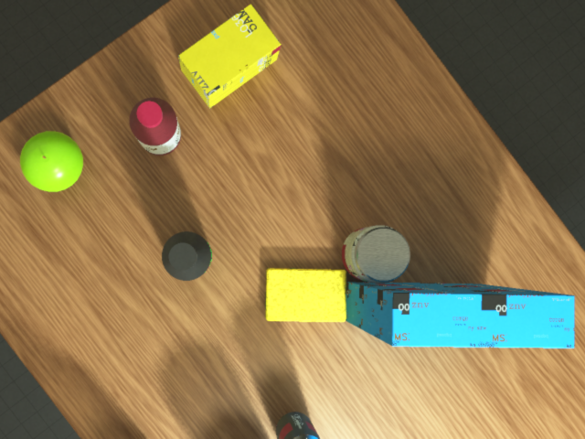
The surface at x=479, y=19 sits 200.5 centimetres from the camera.
The bottle at pixel x=186, y=256 is at a depth of 77.0 centimetres.
Looking through the camera, the jar at pixel x=376, y=254 is about 92.5 centimetres away.
The camera is separated from the box at pixel x=461, y=315 by 75.0 centimetres.
From where the picture was taken, the surface at x=435, y=353 is about 102.9 centimetres away.
The distance between the lens and the surface at x=324, y=305 is 99.1 centimetres.
The distance between the lens and the surface at x=417, y=271 is 103.2 centimetres.
The range from the camera to the surface at x=269, y=89 is 102.2 centimetres.
